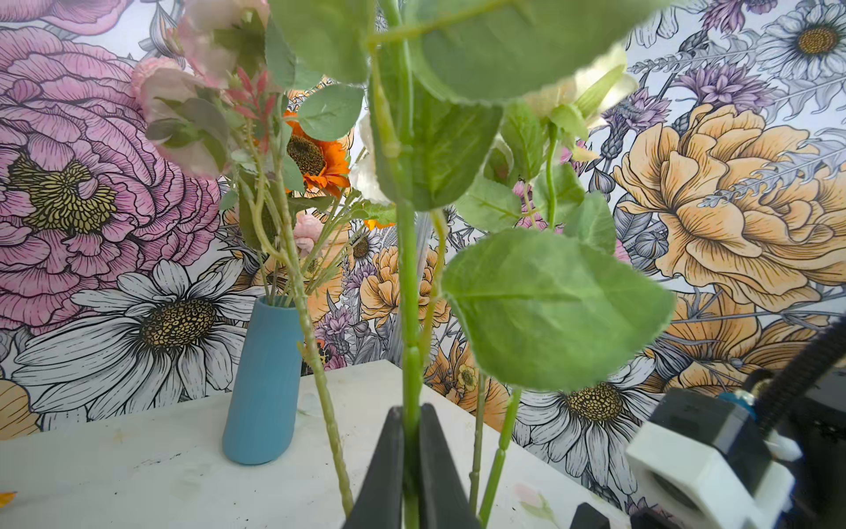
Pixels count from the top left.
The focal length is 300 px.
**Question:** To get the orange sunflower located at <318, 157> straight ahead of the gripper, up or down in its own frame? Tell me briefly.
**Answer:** Go up.

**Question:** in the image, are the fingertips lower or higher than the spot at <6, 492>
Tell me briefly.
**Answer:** The fingertips are higher in the image.

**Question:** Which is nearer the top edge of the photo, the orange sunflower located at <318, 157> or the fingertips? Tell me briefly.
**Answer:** The orange sunflower located at <318, 157> is closer to the top edge than the fingertips.

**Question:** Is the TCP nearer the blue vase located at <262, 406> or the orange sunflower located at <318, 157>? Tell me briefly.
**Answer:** The nearer one: the orange sunflower.

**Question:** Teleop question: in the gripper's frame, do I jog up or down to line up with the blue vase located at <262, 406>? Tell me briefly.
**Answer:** Shift down.

